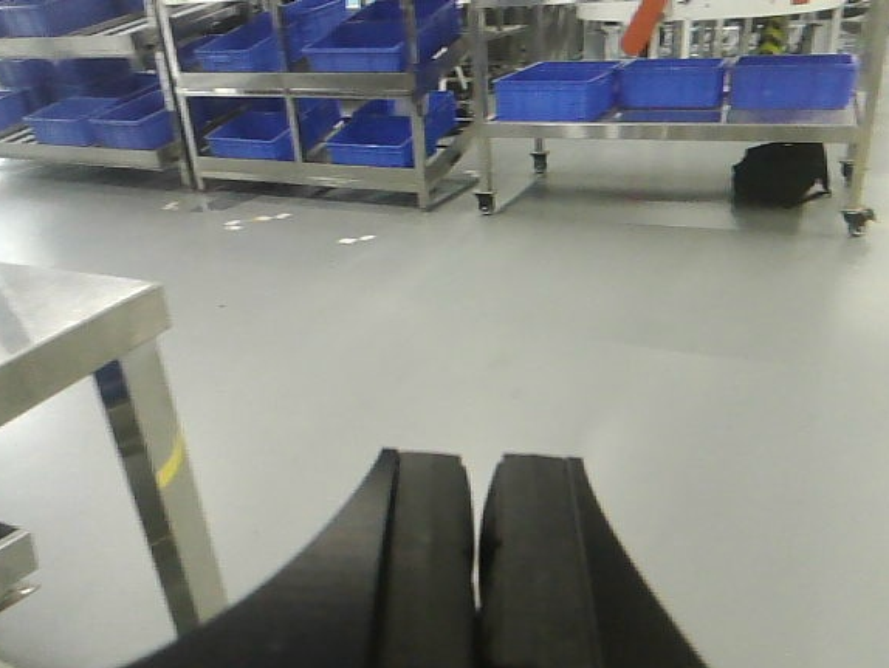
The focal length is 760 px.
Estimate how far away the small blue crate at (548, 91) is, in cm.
306.6
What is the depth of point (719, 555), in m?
1.35
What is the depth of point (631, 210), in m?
3.04
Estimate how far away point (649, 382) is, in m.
1.89
